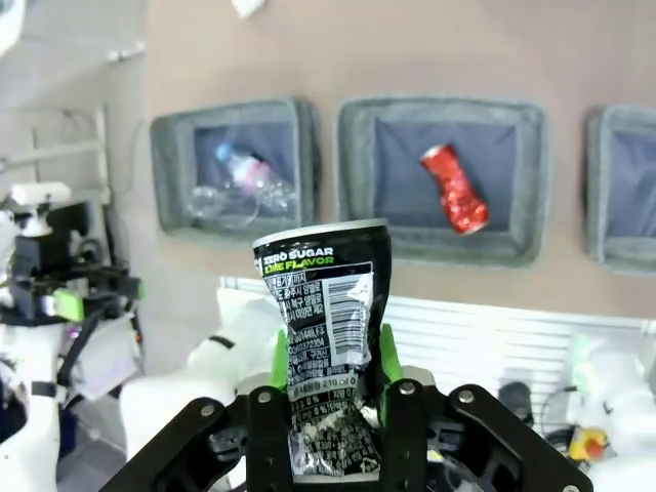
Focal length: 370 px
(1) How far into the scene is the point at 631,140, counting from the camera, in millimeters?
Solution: Depth: 395 millimeters.
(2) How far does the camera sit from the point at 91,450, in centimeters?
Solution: Estimated at 324.1 centimeters.
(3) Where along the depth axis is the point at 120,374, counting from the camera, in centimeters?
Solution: 232.6 centimeters, roughly.
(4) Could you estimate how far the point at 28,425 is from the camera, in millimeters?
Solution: The depth is 394 millimeters.
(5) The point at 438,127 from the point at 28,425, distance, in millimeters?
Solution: About 768 millimeters.
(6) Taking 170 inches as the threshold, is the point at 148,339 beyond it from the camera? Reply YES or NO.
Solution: NO.
